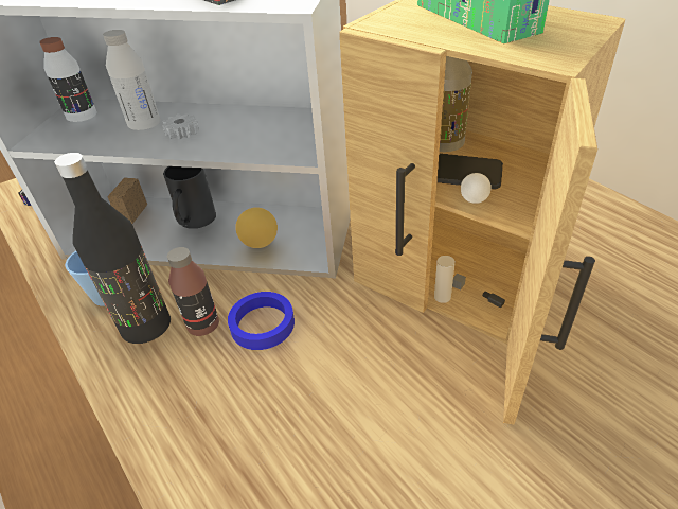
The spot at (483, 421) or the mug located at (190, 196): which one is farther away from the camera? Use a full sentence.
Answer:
As for the spot at (483, 421) and the mug located at (190, 196), the farther away is the mug located at (190, 196).
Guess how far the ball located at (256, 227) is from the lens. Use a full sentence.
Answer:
The estimated depth of the ball located at (256, 227) from the camera is 0.911 meters.
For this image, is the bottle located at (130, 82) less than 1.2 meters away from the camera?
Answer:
Yes.
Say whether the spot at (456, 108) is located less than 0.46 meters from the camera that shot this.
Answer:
No.
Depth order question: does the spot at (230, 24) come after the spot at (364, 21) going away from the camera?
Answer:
Yes.
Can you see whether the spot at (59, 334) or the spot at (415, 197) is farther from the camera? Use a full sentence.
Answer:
As for the spot at (59, 334) and the spot at (415, 197), the farther away is the spot at (59, 334).
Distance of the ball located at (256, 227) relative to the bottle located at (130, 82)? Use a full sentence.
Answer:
Going straight from the bottle located at (130, 82) to the ball located at (256, 227) covers 0.290 meters.
